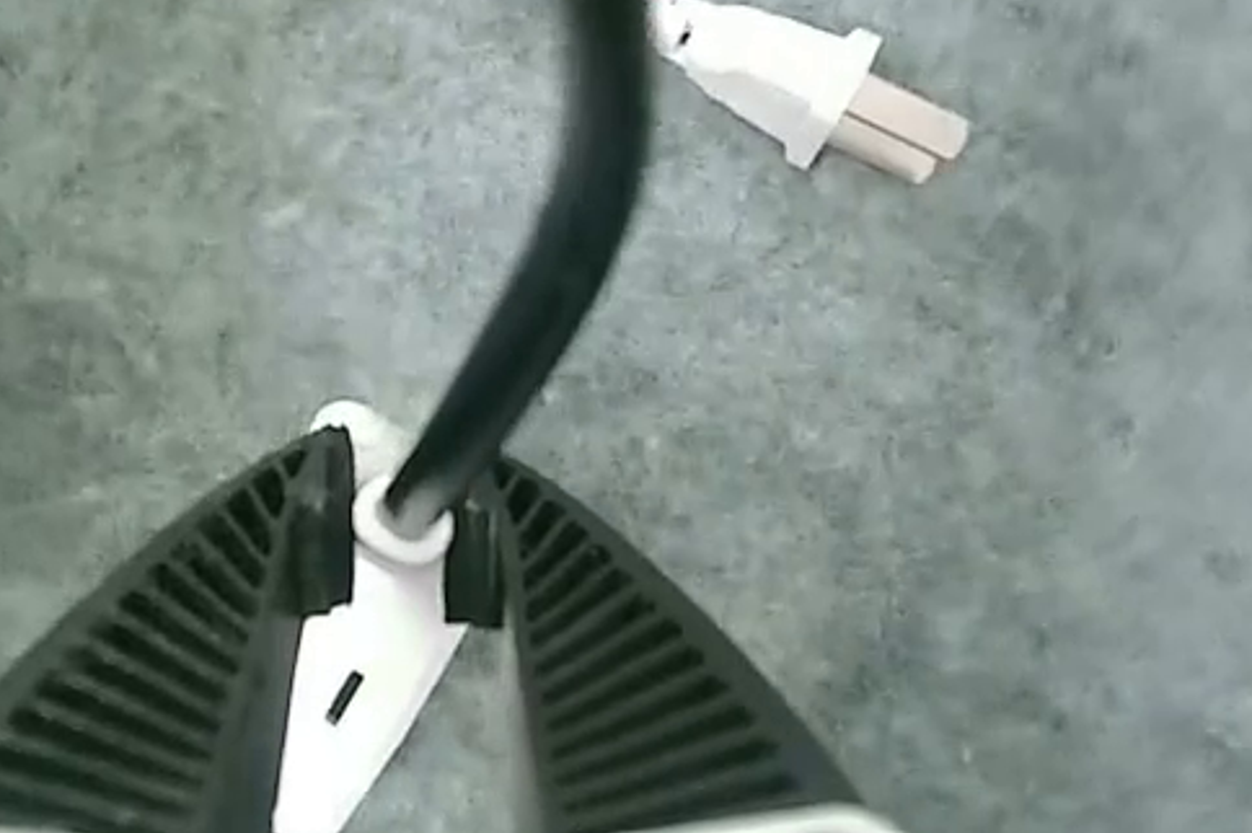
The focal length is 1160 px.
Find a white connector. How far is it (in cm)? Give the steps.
Position in the image: (798, 78)
Endpoints: (673, 63), (966, 128)
Size in pixels = sqrt((966 - 673)^2 + (128 - 63)^2) = 300 px
Actual size: about 4.1 cm
Distance = focal length * actual size / size in pixels = 1160 * 4.1 / 300 = 15.9 cm
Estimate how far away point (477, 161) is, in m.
0.172
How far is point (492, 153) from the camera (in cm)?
17.2
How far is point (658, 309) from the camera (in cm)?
16.9
